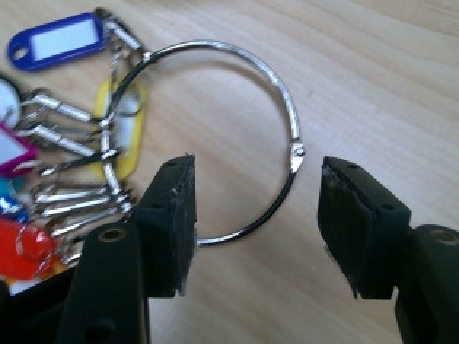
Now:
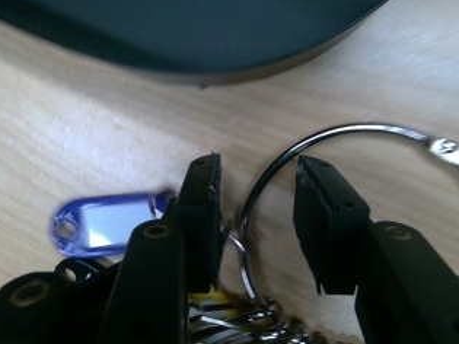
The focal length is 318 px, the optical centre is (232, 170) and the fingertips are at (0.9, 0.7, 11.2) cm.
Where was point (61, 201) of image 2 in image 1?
[16, 31]
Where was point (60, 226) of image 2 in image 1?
[14, 51]
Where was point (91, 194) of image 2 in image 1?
[39, 23]
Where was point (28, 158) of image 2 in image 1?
out of view
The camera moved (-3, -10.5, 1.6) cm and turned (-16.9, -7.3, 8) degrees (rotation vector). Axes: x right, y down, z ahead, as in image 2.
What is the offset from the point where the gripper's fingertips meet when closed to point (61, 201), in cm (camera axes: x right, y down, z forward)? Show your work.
Match in image 1: (16, 31)
Lens distortion: small
With the camera's turn undone = (16, 31) rotated by (16.9, 7.3, -8) degrees = (15, -47)
Shift in y = -47 - 201 = -248 px
Pixels from centre = -47 - 170 = -217 px
Depth = (focal length * move down - pixels from centre * move ahead) / shift = (318 * (-10.5) - (-217) * 1.6) / (-248) = (-3339 - (-347.2)) / (-248) = -2991.8 / (-248) = 12.1 cm
Right of the camera = (x - centre x) * depth / focal length = (61 - 232) * 12.1 / 318 = -6.5 cm
Down from the camera = (y - centre y) * depth / focal length = (201 - 170) * 12.1 / 318 = 1.2 cm
From the fingertips = (right, down, depth) - fingertips = (-6.5, 1.2, 12.1) - (0.9, 0.7, 11.2) = (-7.4, 0.5, 0.9) cm
Between the fingers? no
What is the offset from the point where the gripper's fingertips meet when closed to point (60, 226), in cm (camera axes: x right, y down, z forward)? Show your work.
Match in image 1: (14, 51)
Lens distortion: small
With the camera's turn undone = (14, 51) rotated by (16.9, 7.3, -8) degrees = (21, -23)
Shift in y = -23 - 226 = -249 px
Pixels from centre = -23 - 170 = -193 px
Depth = (focal length * move down - pixels from centre * move ahead) / shift = (318 * (-10.5) - (-193) * 1.6) / (-249) = (-3339 - (-308.8)) / (-249) = -3030.2 / (-249) = 12.2 cm
Right of the camera = (x - centre x) * depth / focal length = (60 - 232) * 12.2 / 318 = -6.6 cm
Down from the camera = (y - centre y) * depth / focal length = (226 - 170) * 12.2 / 318 = 2.1 cm
From the fingertips = (right, down, depth) - fingertips = (-6.6, 2.1, 12.2) - (0.9, 0.7, 11.2) = (-7.5, 1.4, 1.0) cm
Between the fingers? no
